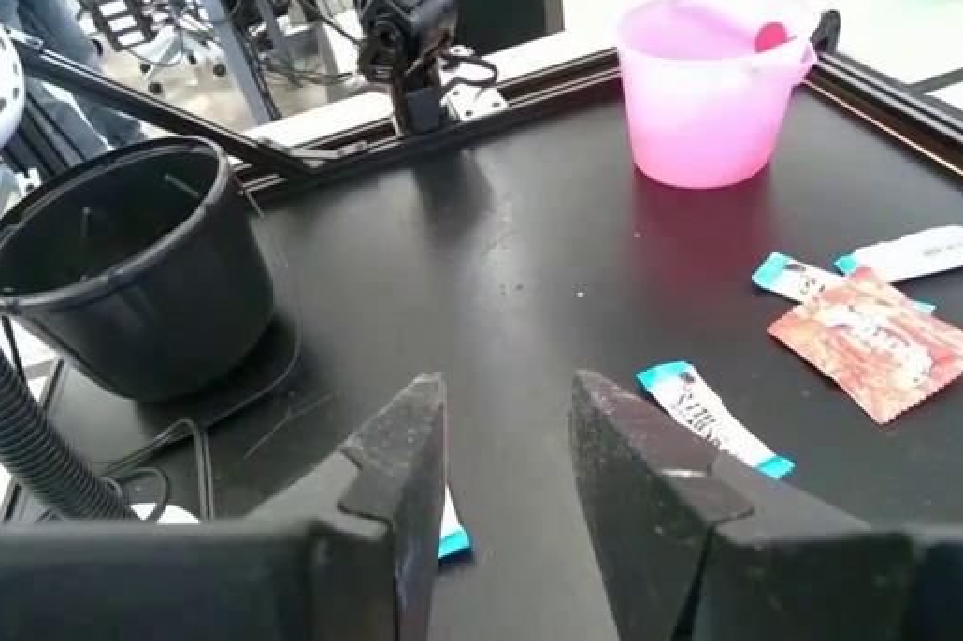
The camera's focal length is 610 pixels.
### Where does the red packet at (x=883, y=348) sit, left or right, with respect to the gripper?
Right

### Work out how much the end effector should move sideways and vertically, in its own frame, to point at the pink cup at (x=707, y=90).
17.1 cm right; 4.5 cm up

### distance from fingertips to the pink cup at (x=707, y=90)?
40.1 cm

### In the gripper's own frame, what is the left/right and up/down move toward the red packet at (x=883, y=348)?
23.8 cm right; 9.2 cm down

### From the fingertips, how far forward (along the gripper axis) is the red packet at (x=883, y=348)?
22.0 cm

